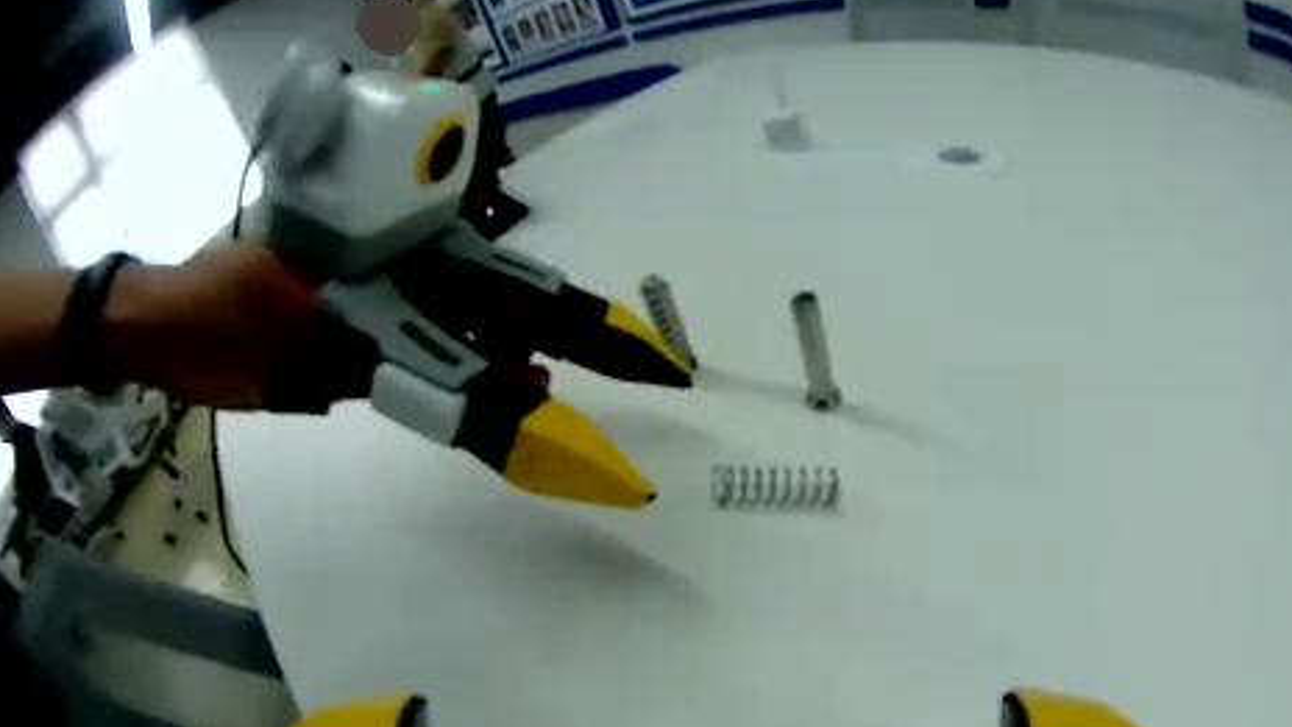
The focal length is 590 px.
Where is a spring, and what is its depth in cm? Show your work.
Position in the image: (742, 488)
Endpoints: (711, 488), (839, 488)
Size in the image = 839 - 711 = 128 px
True size: about 5.3 cm
Depth = focal length * true size / size in the image = 590 * 5.3 / 128 = 24.4 cm
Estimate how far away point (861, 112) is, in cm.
56.9
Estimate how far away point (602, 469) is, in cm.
17.3
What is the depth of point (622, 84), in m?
2.699
